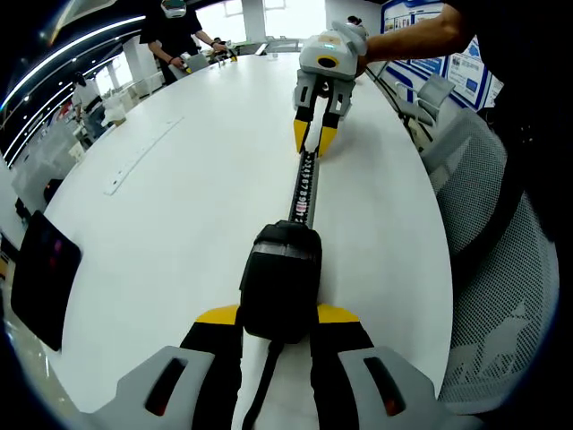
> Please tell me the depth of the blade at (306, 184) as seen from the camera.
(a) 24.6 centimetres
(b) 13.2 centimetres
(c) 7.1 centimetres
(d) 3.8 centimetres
a
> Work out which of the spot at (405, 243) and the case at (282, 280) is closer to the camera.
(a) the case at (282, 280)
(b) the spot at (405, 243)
a
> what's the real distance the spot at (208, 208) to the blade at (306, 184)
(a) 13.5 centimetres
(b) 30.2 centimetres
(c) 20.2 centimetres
a
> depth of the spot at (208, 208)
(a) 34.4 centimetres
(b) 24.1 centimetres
b
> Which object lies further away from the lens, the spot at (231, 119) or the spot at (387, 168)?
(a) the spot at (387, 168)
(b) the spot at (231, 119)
b
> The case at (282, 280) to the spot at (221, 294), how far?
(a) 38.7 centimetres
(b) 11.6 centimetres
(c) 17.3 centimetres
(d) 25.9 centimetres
b
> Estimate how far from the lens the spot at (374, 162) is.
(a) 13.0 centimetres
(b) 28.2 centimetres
b
